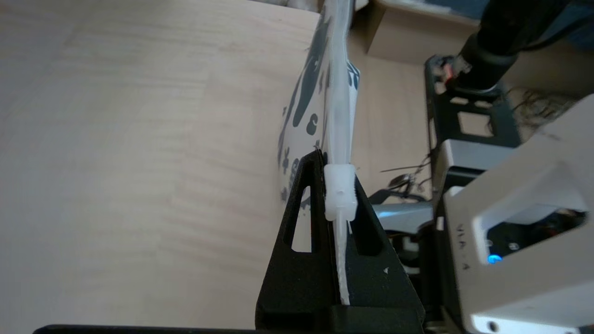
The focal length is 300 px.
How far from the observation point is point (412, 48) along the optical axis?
4.555 feet

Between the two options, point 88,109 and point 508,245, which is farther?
point 508,245

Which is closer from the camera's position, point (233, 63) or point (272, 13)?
point (233, 63)

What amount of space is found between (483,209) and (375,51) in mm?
1233

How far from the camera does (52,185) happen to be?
0.683 ft

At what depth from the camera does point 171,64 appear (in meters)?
0.28

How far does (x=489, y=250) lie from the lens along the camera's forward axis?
416mm

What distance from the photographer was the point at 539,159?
29.2cm

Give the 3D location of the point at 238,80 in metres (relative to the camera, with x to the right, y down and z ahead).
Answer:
(-0.054, -0.084, 0.281)

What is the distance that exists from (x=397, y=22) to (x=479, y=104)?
0.90 m

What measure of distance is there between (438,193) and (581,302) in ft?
0.73

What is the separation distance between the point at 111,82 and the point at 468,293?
0.45 m

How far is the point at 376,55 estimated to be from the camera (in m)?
1.45

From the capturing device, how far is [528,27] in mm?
430

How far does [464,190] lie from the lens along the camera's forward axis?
0.41 m

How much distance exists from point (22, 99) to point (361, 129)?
112.8cm

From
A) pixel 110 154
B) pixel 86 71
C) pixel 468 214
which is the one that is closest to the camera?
pixel 110 154

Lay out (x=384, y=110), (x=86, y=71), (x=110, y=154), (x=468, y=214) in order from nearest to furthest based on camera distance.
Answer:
(x=110, y=154) → (x=86, y=71) → (x=468, y=214) → (x=384, y=110)

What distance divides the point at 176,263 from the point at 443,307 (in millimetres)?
371

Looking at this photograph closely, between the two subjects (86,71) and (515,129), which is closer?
(86,71)

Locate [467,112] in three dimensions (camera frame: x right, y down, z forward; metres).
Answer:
(0.304, -0.104, 0.532)

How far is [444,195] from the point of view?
45.8 cm

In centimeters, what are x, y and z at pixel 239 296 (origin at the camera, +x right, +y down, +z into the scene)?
(-3.5, 7.7, 18.7)
